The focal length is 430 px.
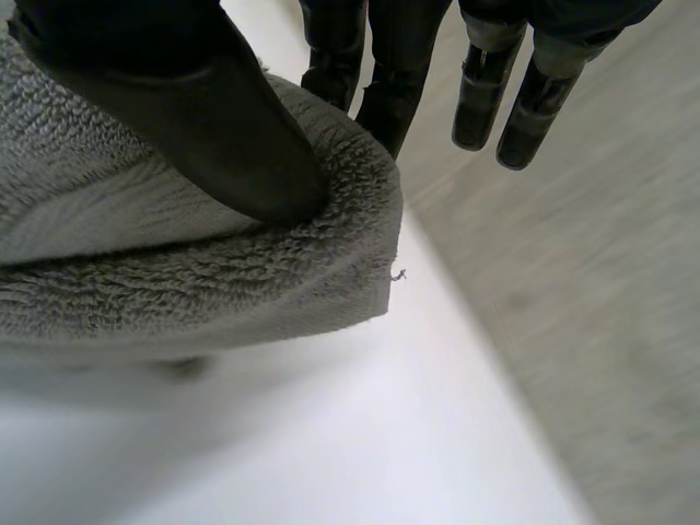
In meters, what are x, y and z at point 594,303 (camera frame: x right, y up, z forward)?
(0.303, -0.054, 0.523)

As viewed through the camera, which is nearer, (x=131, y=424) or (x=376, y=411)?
(x=131, y=424)

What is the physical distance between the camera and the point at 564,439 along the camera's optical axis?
543mm

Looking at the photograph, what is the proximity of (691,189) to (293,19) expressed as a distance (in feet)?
2.28

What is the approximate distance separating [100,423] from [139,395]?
0.082 ft

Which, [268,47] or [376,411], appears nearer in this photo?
[376,411]

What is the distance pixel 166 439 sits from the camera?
22.9cm

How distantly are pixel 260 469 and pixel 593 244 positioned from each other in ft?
1.52

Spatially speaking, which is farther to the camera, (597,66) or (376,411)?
(597,66)

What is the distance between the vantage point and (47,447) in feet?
0.61

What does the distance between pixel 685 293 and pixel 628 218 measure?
10.1cm

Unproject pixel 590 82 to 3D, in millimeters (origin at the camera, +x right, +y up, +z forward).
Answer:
(299, 216, 523)

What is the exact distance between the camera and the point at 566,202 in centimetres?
54.0

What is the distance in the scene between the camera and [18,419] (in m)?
0.18

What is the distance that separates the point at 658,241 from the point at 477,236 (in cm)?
21.0

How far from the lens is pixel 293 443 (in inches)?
11.57

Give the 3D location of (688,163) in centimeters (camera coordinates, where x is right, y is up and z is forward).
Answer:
(37.6, 10.5, 46.9)

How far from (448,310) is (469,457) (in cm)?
20.6

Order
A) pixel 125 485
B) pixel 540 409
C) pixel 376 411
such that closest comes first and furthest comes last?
pixel 125 485 < pixel 376 411 < pixel 540 409

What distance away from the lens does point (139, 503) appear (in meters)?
0.20

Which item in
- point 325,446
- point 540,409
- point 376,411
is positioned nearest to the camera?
point 325,446

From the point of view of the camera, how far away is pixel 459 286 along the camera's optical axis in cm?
62.2

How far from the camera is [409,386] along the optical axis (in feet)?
1.41
